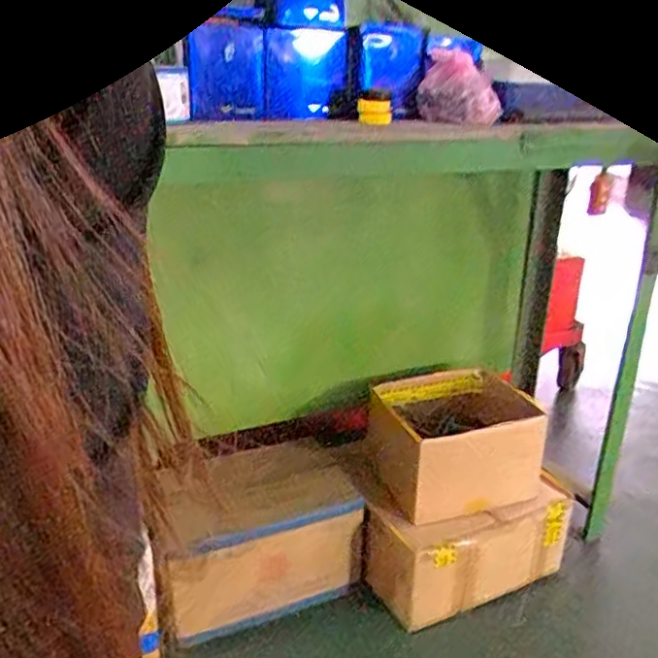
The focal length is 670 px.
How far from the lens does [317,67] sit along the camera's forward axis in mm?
1227

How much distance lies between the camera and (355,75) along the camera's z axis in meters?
1.14

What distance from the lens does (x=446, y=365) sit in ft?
5.74

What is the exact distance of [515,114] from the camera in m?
1.02

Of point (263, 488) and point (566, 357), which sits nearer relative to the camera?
point (263, 488)

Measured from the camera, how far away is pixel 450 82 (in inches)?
42.96

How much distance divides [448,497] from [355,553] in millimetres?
256

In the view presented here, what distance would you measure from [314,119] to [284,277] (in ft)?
1.49

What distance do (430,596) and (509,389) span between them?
1.635 ft

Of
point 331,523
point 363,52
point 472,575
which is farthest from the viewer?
point 331,523

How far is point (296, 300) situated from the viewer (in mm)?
1509

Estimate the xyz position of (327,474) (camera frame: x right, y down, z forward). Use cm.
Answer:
(-0.3, 31.2, 144.8)

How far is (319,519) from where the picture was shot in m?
1.45

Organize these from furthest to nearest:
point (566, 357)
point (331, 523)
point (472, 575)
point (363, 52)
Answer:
point (566, 357) → point (331, 523) → point (472, 575) → point (363, 52)

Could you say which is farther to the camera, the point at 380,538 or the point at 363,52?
the point at 380,538

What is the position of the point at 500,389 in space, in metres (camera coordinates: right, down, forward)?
(0.395, 0.140, 1.555)

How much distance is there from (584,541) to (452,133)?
1028 mm

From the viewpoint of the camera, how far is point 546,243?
1368 millimetres

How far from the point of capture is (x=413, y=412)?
5.710 feet

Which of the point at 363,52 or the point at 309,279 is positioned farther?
the point at 309,279

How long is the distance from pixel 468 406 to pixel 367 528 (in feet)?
1.39

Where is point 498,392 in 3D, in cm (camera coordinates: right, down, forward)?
(39.3, 14.7, 156.3)

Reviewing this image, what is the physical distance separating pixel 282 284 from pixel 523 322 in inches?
22.42
